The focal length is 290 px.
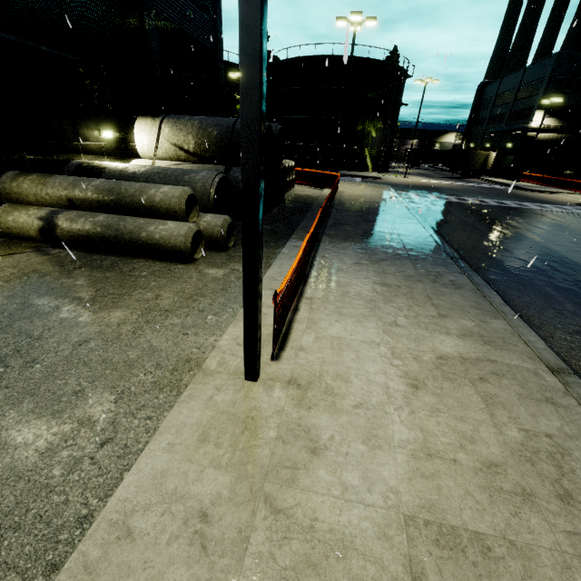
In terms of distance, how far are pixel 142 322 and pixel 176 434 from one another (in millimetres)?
2636

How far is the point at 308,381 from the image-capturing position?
3879 millimetres

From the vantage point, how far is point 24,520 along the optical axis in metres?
2.45

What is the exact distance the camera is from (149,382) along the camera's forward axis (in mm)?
3887

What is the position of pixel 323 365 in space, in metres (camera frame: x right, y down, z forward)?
(0.48, 1.08, 4.18)

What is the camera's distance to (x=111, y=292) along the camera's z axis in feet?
19.6

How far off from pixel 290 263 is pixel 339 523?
5852 millimetres

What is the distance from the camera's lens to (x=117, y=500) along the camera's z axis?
249 cm

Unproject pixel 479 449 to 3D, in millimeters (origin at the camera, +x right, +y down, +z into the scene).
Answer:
(2041, 1718, 3133)

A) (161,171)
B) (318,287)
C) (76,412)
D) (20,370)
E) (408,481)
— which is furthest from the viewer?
(161,171)

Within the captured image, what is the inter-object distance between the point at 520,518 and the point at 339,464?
1602 mm

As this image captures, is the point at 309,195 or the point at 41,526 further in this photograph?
the point at 309,195

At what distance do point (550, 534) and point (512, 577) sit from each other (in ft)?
1.98

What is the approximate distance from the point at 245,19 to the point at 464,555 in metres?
4.48

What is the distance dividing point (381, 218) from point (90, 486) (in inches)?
524

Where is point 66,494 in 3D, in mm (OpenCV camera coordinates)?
(-2034, 1853, 2641)

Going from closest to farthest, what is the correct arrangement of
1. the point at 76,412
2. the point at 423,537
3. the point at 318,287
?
the point at 423,537 < the point at 76,412 < the point at 318,287

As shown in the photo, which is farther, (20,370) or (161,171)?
(161,171)

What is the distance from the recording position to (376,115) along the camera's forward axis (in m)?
36.6

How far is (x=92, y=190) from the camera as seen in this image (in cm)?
778

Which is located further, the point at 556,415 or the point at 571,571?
the point at 556,415

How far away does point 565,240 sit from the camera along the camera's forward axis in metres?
12.9

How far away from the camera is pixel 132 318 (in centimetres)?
521
